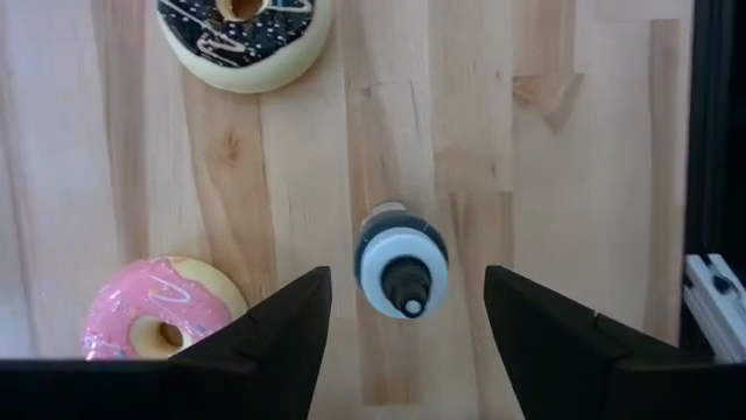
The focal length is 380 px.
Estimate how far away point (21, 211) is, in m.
0.20
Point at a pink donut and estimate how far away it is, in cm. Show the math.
Location: (169, 293)
Edge pixels: (82, 344), (221, 274)
Size in pixels = √((221 - 82)² + (344 - 274)²) = 156 px
Actual size ≈ 7.6 cm
Depth = focal length × actual size / size in pixels = 380 × 7.6 / 156 = 18.5 cm
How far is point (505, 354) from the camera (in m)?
0.09
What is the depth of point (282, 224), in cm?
20.8
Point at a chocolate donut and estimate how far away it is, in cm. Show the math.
Location: (247, 54)
Edge pixels: (171, 46), (322, 46)
Size in pixels = 322 - 171 = 151 px
Actual size ≈ 6.8 cm
Depth = focal length × actual size / size in pixels = 380 × 6.8 / 151 = 17.1 cm
